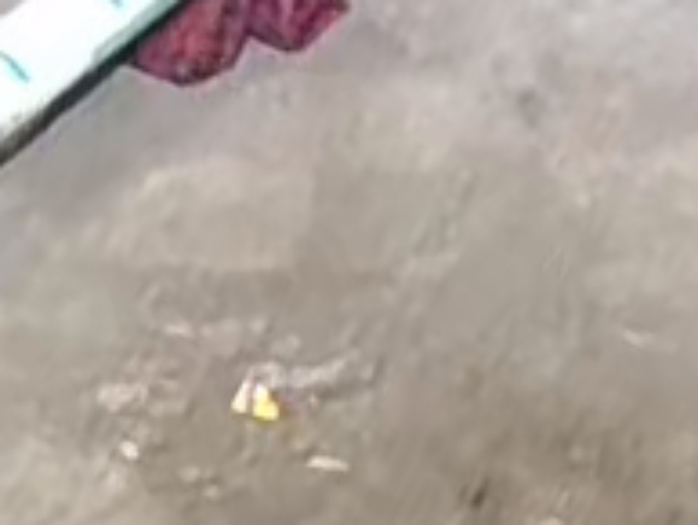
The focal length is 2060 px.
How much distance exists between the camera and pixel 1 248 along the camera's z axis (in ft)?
3.247

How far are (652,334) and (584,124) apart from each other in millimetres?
137

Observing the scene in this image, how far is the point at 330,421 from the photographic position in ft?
3.025

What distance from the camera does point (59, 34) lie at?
1036 millimetres

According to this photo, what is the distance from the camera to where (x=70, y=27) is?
3.408 feet

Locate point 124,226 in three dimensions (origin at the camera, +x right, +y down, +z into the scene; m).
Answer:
(-0.107, -0.017, 0.999)

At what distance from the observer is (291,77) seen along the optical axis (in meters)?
1.069

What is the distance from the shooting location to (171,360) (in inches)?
37.30

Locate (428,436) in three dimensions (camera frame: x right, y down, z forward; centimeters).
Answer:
(3.5, 7.7, 91.4)

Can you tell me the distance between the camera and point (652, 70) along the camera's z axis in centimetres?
107.2

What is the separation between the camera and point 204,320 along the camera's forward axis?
0.964 m

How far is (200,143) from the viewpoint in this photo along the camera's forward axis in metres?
1.041

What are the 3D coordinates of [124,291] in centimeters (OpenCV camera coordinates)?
(-10.4, 1.3, 97.2)

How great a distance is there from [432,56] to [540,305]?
17.4 cm
